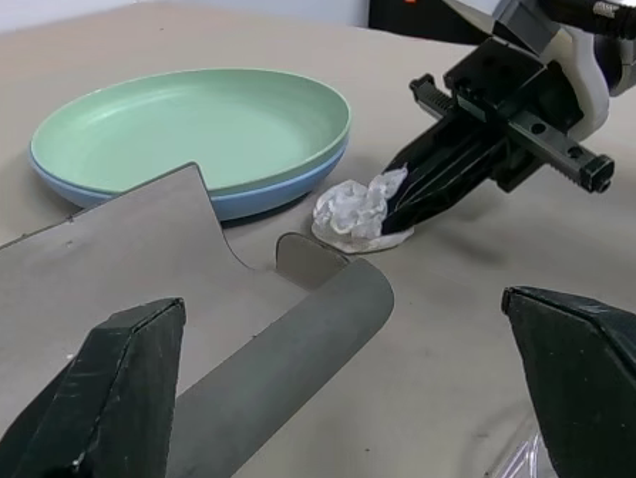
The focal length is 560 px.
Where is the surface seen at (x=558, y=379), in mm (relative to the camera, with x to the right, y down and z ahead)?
(37, 21, 86)

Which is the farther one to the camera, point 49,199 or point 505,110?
point 49,199

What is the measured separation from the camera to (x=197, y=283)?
23.1cm

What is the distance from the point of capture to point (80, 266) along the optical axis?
0.200m

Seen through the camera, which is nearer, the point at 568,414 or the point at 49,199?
the point at 568,414

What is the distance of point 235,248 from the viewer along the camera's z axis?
0.871ft

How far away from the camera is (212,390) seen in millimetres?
167

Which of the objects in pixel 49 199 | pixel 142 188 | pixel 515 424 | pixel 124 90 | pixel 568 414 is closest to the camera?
pixel 568 414

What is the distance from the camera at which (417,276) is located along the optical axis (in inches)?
9.81

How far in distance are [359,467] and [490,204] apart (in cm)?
17.5

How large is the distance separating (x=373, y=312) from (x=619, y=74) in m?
0.174

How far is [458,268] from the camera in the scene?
0.835ft

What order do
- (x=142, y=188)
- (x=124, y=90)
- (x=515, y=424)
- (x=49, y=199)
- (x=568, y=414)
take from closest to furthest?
(x=568, y=414) → (x=515, y=424) → (x=142, y=188) → (x=49, y=199) → (x=124, y=90)

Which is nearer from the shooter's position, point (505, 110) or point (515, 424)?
point (515, 424)

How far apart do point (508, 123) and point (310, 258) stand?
0.108 meters

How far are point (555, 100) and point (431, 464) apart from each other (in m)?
0.169

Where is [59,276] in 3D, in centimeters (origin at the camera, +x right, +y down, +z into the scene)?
(-9.1, 1.3, 19.2)

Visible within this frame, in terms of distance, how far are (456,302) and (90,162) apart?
23.0 cm

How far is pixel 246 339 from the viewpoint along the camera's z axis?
21.6 centimetres

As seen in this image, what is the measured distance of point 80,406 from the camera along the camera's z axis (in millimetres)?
63

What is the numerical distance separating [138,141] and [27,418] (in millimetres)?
325

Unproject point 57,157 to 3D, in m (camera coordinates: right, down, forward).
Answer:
(-0.156, -0.049, 0.327)

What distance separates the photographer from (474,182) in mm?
275
